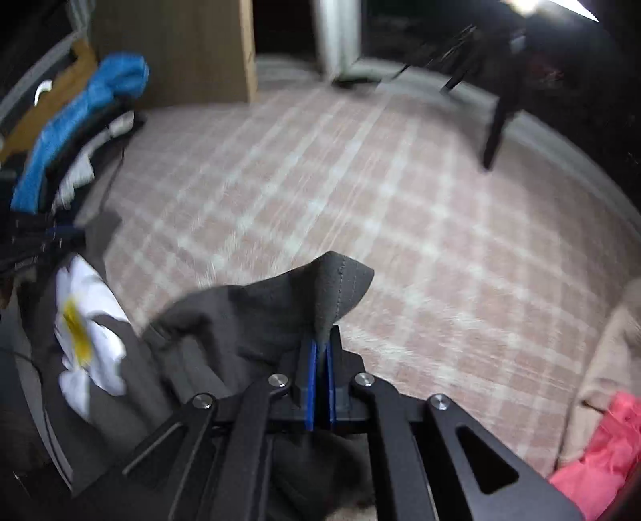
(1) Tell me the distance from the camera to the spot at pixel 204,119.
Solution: Approx. 9.8 in.
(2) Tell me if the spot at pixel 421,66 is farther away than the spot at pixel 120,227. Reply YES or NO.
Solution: YES.
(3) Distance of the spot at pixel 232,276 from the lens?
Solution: Approx. 5.5 in.
